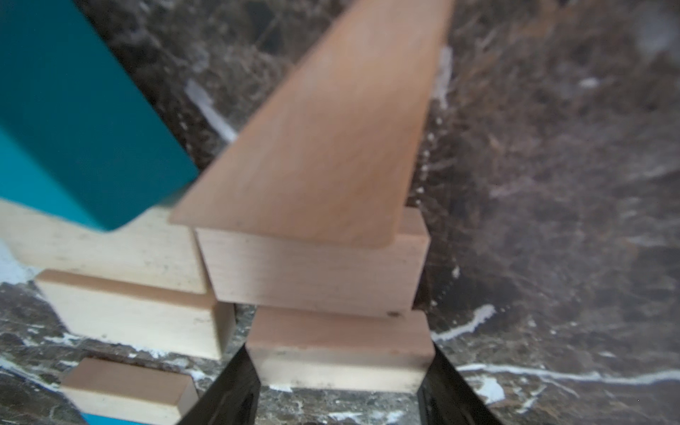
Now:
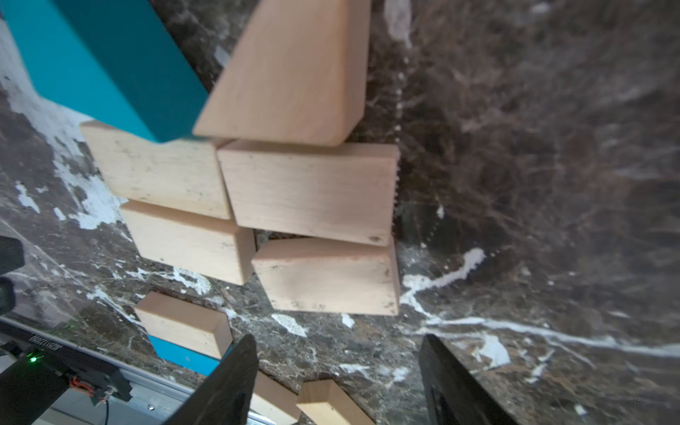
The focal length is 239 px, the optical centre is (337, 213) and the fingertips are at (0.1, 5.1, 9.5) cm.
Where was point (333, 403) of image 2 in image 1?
out of view
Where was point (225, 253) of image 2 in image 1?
[197, 329]
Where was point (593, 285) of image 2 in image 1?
[590, 332]
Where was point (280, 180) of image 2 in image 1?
[281, 255]
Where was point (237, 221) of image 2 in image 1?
[217, 296]
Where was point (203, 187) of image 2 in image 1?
[170, 259]
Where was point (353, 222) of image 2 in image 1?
[369, 299]
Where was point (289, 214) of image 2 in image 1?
[289, 290]
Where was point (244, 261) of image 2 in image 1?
[223, 332]
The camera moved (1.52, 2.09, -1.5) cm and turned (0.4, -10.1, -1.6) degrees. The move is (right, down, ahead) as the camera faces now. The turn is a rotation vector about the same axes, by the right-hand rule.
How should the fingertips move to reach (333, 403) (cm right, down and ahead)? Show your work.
Same point in image 1: out of view, so can't triangulate
Depth ~ 15.5 cm
Right of the camera ~ -0.3 cm
Down from the camera ~ 11.5 cm
From the fingertips = (right, down, depth) - fingertips = (-0.3, 11.5, 15.5) - (0.1, 5.1, 9.5) = (-0.4, 6.4, 6.0) cm
If I closed now, would that point be between the fingertips? no
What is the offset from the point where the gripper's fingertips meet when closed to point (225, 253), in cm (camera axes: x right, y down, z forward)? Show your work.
Same point in image 1: (197, 329)
Lens distortion: small
Corrected for the turn = (197, 329) rotated by (-0.4, 10.1, 1.6) degrees = (246, 318)
Parallax in y = 318 - 253 = 65 px
Pixels from centre = 318 - 213 = 105 px
Depth = (focal length * move down - pixels from centre * move ahead) / parallax = (239 * 2.09 - 105 * (-1.5)) / 65 = (499.51 - (-157.5)) / 65 = 657.01 / 65 = 10.1 cm
Right of the camera = (x - centre x) * depth / focal length = (225 - 337) * 10.1 / 239 = -4.7 cm
Down from the camera = (y - centre y) * depth / focal length = (253 - 213) * 10.1 / 239 = 1.7 cm
From the fingertips = (right, down, depth) - fingertips = (-4.7, 1.7, 10.1) - (0.1, 5.1, 9.5) = (-4.8, -3.4, 0.6) cm
If I closed now, would that point be between the fingertips? no
